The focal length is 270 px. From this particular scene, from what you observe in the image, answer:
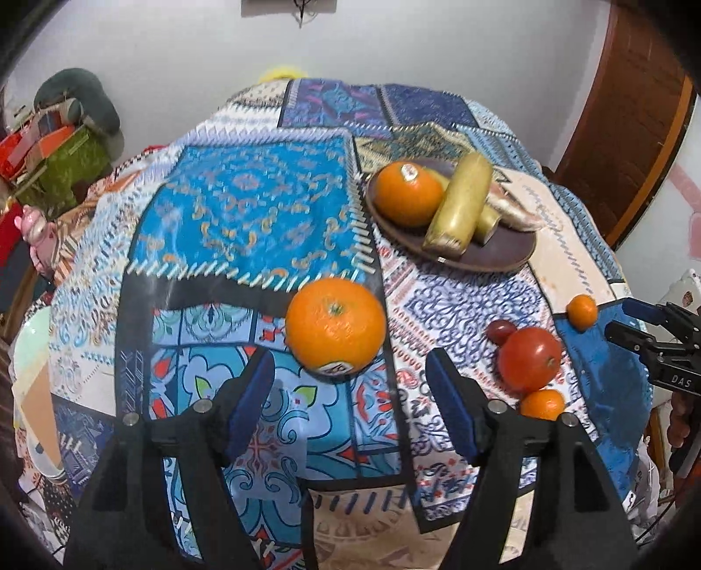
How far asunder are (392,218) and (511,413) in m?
0.19

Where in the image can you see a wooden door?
(627,132)

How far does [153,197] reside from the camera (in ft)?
0.67

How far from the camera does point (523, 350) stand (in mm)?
148

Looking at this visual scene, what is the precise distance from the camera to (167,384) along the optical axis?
154 mm

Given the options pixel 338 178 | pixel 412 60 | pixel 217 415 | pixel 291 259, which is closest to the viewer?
pixel 217 415

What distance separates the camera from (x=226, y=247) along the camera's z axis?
208 mm

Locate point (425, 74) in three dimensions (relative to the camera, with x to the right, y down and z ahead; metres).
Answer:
(0.378, -1.062, 1.033)

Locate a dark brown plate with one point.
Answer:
(504, 254)

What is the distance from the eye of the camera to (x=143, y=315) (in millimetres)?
168

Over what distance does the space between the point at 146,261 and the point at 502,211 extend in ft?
1.14

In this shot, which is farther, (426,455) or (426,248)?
(426,248)

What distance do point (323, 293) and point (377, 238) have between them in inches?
3.80

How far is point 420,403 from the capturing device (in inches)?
6.19

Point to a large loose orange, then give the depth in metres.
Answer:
(335, 327), 0.145 metres

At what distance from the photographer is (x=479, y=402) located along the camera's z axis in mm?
74

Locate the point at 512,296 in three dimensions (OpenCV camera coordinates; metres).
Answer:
(0.147, 0.012, 0.214)

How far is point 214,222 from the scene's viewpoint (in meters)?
0.21

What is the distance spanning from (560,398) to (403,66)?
1.43 meters

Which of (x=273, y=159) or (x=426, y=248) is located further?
(x=273, y=159)
